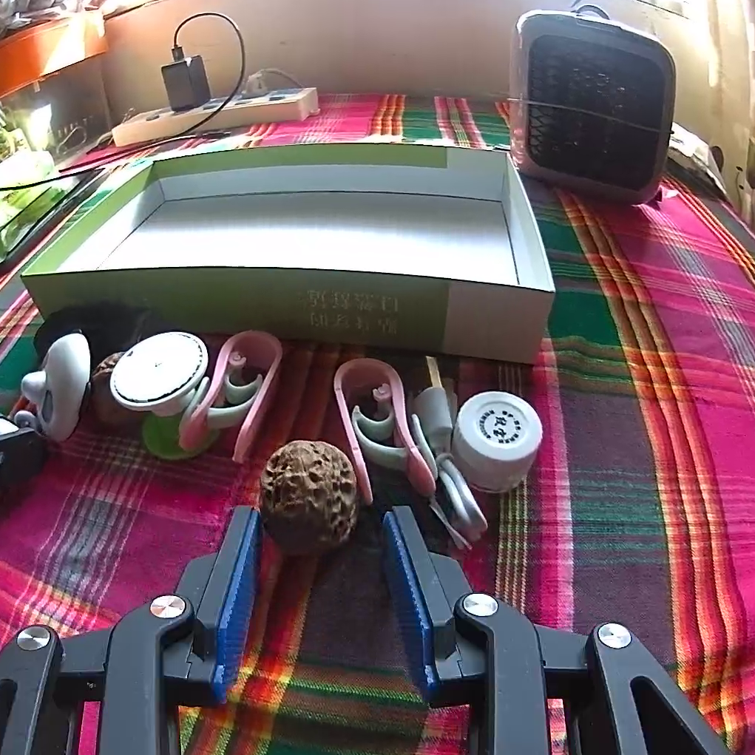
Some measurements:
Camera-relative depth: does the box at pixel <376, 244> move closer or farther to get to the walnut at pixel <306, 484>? Closer.
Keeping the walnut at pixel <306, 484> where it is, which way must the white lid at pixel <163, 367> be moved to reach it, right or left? Right.
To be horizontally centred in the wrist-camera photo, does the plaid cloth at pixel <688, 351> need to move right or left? Left.
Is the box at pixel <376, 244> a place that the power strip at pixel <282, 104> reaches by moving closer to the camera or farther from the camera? Closer.
